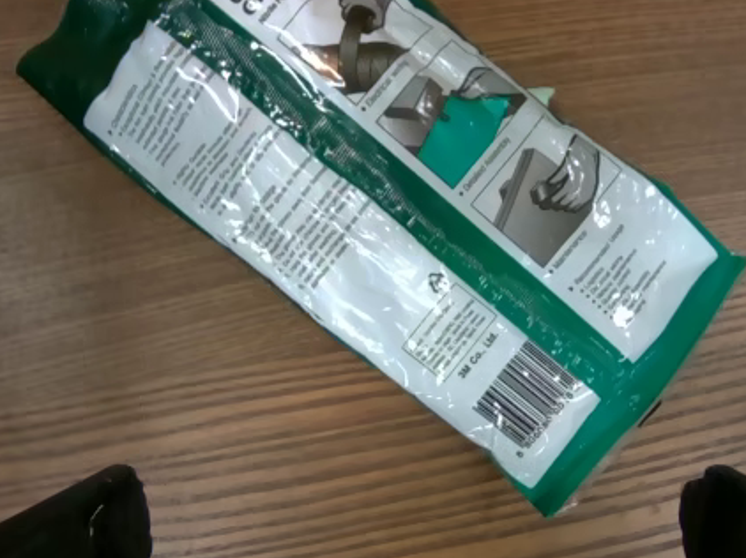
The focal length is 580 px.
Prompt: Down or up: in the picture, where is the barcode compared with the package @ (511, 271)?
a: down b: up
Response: a

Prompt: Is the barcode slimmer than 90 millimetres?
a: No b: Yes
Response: b

